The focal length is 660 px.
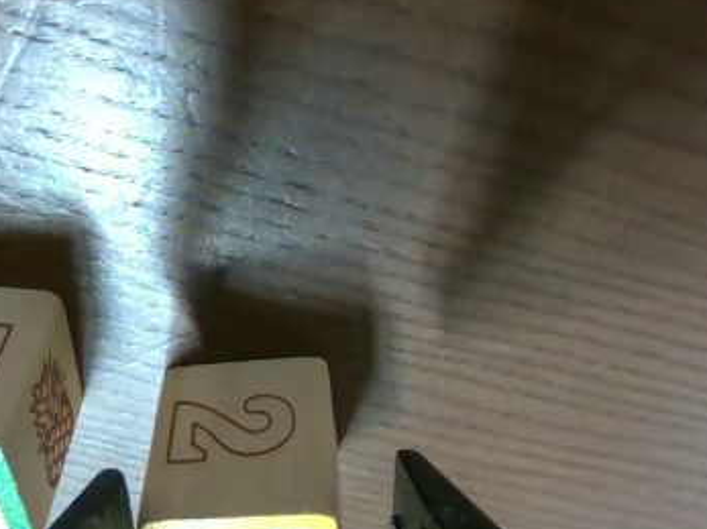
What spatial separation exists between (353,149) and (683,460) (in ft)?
0.319

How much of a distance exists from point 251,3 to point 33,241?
1.93 inches

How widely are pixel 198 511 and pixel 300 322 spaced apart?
35 millimetres

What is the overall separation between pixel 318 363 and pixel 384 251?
23 mm

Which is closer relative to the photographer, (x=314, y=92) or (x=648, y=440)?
(x=314, y=92)

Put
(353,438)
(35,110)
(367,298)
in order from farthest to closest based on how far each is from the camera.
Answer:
(353,438) → (367,298) → (35,110)

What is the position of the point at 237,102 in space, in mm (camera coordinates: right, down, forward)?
(-15, -21, 84)

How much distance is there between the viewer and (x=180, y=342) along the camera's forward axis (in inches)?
4.36

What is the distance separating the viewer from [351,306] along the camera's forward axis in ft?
0.354

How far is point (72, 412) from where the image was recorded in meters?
0.111

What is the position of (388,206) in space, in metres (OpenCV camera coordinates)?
(0.004, -0.008, 0.096)

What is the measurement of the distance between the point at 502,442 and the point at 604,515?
0.037 meters

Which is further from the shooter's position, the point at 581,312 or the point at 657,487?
the point at 657,487

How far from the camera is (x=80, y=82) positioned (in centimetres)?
8.0

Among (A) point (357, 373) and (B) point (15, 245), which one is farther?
(A) point (357, 373)

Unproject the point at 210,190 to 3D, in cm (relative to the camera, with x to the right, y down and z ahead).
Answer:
(-2.0, -1.1, 9.2)

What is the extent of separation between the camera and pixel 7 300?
9.7cm

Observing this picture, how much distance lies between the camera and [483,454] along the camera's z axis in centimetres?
13.5

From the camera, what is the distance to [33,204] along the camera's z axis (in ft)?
0.297

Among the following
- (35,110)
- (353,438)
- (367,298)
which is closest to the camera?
(35,110)

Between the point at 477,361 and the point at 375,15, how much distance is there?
0.206ft

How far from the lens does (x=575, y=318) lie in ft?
0.371

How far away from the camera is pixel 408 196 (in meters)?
0.096
